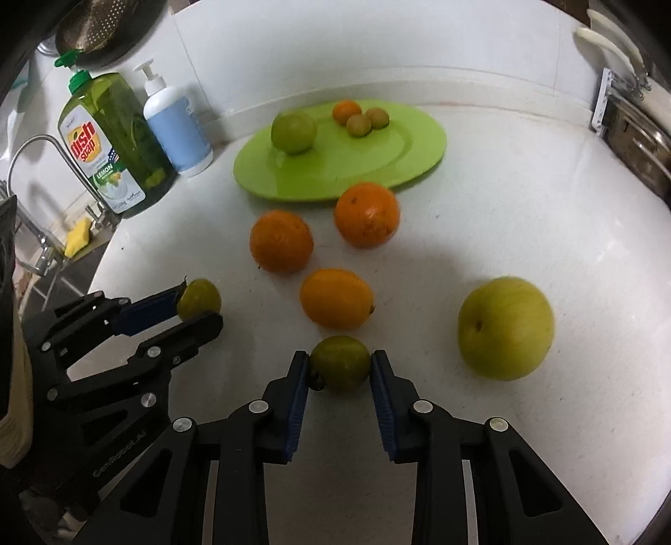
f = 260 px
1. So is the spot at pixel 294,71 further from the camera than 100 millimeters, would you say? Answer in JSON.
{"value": true}
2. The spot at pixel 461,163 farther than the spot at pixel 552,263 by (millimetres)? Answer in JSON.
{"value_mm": 68}
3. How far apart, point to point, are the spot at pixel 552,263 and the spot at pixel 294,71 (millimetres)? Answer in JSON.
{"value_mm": 375}
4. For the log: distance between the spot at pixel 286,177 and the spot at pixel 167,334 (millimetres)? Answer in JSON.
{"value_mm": 174}
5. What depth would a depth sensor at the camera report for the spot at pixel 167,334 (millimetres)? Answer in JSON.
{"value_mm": 108}
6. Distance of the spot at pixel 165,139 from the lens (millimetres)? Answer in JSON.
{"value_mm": 229}
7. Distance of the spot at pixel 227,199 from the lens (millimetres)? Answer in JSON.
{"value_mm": 237}
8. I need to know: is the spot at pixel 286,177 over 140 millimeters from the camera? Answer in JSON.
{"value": true}
